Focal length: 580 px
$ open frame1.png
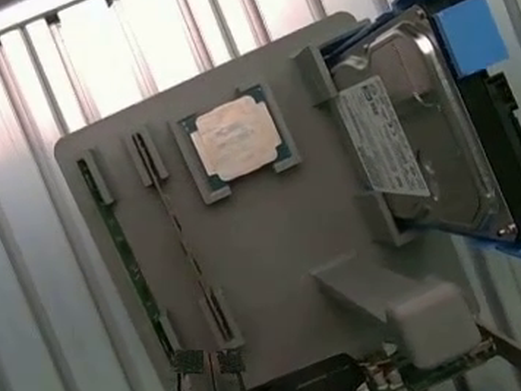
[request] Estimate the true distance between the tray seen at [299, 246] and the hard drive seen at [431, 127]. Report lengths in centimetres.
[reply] around 13.8 centimeters
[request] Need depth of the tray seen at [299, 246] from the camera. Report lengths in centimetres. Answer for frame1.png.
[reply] around 36.7 centimeters
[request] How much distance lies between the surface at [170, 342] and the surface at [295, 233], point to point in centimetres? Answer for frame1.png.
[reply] around 10.1 centimeters
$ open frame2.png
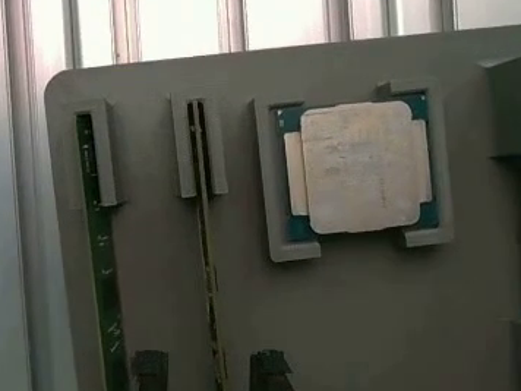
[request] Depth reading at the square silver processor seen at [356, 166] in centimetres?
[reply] around 20.0 centimeters
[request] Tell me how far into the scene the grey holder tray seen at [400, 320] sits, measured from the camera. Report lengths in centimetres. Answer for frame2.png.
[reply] around 21.7 centimeters
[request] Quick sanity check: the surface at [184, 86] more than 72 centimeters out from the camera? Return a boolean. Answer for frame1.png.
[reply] false
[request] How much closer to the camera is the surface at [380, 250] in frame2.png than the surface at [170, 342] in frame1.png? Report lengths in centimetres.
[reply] 12.5 centimeters
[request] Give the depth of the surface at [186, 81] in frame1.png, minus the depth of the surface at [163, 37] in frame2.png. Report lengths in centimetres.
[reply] 14.6 centimeters
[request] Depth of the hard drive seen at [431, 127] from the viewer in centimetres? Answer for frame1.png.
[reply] around 25.2 centimeters
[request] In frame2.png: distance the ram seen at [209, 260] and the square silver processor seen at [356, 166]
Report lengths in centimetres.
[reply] around 5.9 centimeters
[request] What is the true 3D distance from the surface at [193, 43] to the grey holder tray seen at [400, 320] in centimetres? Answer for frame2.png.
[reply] around 12.5 centimeters
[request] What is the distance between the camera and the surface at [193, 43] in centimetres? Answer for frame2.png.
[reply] around 21.1 centimeters
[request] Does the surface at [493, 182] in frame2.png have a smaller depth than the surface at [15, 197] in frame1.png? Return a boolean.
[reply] true
